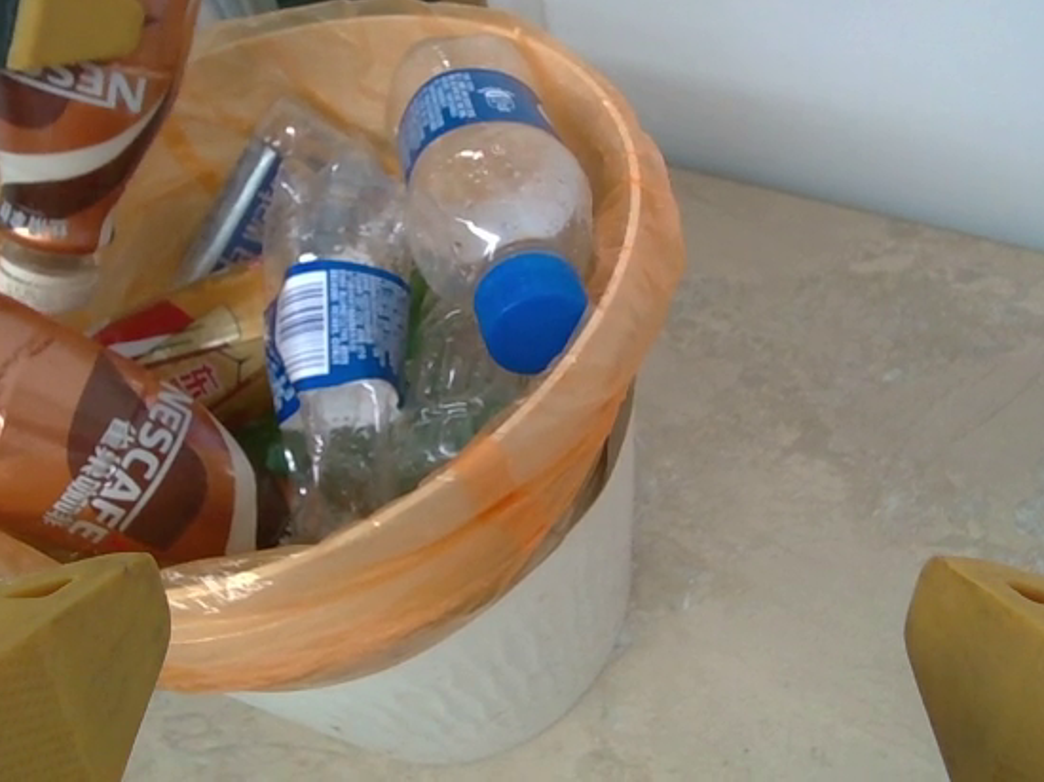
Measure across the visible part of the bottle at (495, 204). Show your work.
Real size ~ 5.7 cm
Opposite edges: (406, 218), (588, 191)
Apparent size = sqrt((588 - 406)**2 + (218 - 191)**2) = 184 px
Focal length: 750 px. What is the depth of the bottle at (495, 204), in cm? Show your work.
Distance = focal length * real size / apparent size = 750 * 5.7 / 184 = 23.2 cm
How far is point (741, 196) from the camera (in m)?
0.65
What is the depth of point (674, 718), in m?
0.40
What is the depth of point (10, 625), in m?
0.07
